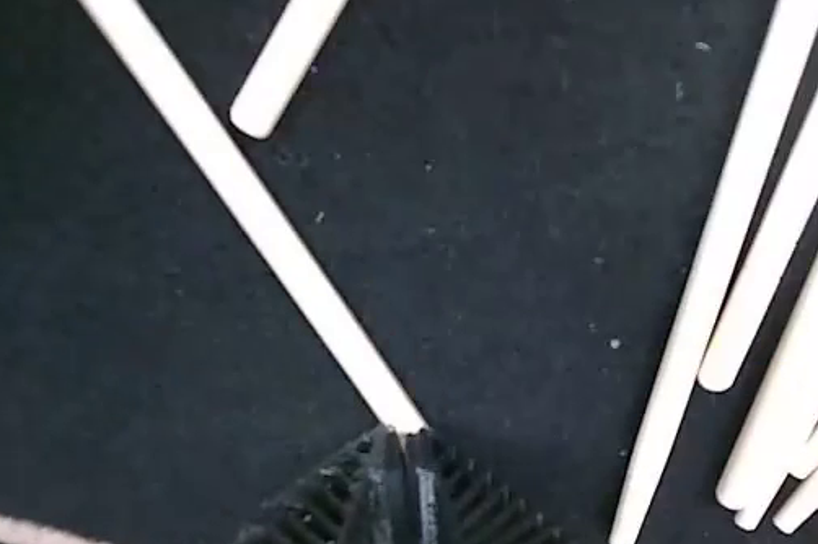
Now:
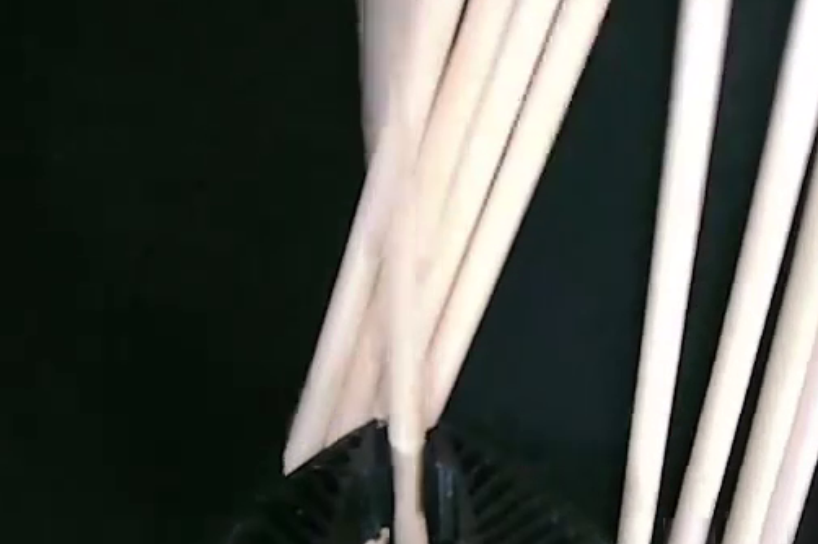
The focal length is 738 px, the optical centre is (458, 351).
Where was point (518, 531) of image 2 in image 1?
on the gripper
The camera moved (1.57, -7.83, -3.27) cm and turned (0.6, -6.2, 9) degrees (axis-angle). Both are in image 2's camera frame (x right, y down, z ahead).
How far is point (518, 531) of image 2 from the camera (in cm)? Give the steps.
In image 1: it moves with the camera, so can't triangulate
Depth by eye ≈ 10.5 cm
